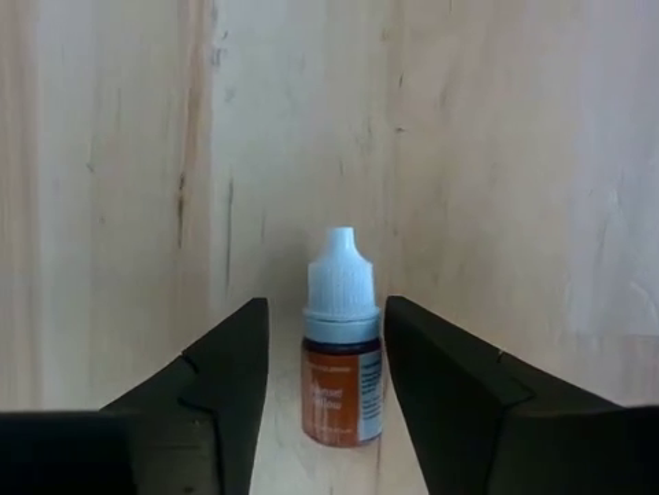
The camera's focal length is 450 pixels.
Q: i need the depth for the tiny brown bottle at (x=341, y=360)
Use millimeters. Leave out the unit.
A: 95
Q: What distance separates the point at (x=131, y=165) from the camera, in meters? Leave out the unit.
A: 0.108
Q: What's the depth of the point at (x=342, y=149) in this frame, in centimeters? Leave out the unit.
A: 11.0
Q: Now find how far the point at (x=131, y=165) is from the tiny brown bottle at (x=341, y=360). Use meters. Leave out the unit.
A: 0.069
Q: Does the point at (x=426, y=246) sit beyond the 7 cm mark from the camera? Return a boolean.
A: True
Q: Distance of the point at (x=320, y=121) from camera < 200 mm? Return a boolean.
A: True
